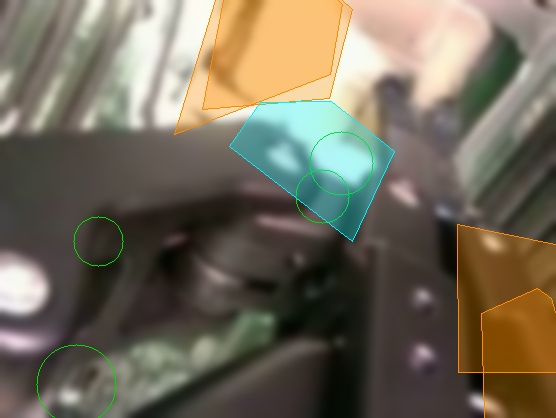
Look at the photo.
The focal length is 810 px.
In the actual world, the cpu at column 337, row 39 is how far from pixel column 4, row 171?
9.2cm

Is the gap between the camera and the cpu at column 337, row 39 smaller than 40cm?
Yes

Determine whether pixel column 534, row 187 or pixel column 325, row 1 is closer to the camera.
Pixel column 325, row 1

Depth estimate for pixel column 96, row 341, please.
9.7cm

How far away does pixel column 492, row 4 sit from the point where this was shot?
15.7cm

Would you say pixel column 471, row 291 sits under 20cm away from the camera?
Yes

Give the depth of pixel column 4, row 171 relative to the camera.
8.4cm

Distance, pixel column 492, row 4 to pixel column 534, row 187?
4.9cm

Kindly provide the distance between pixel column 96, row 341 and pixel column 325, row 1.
8.9cm

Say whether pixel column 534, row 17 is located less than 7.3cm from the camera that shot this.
No

